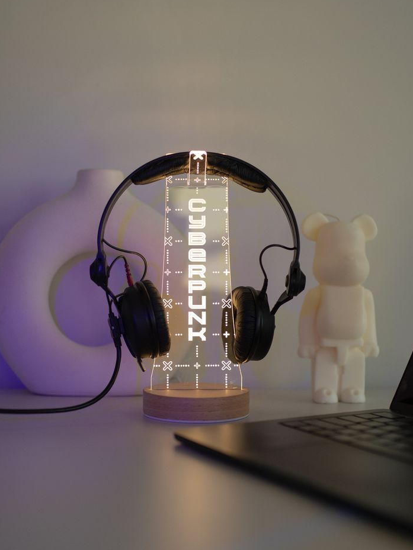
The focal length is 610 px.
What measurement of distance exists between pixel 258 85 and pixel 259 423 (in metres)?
0.71

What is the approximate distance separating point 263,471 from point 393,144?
0.84 meters

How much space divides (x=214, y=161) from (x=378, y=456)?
45cm

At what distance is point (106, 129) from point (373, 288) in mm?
582

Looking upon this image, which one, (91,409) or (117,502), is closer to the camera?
(117,502)

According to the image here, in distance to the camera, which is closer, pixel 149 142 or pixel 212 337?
pixel 212 337

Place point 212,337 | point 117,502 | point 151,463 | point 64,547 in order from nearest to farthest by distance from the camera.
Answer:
point 64,547 < point 117,502 < point 151,463 < point 212,337

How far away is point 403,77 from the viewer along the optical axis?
1.17 meters

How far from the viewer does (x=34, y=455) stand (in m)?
0.60

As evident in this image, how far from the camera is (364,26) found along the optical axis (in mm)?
1164

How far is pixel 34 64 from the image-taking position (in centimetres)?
111

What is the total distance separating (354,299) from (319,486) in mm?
518

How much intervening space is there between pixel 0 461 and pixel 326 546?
337mm

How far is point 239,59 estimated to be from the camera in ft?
3.74

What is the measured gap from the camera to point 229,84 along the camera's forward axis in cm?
114

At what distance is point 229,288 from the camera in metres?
0.85

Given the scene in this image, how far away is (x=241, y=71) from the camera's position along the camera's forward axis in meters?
1.14

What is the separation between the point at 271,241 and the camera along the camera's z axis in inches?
44.3

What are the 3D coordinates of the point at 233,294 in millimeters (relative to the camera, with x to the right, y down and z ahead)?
(37, 26, 823)

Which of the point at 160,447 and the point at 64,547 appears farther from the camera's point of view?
the point at 160,447

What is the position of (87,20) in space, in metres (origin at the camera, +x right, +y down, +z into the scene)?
(-0.22, -0.47, 1.12)

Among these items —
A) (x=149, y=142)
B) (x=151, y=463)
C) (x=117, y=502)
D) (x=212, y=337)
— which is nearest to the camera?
(x=117, y=502)

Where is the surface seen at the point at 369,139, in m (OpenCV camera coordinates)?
(0.31, -0.26, 1.16)
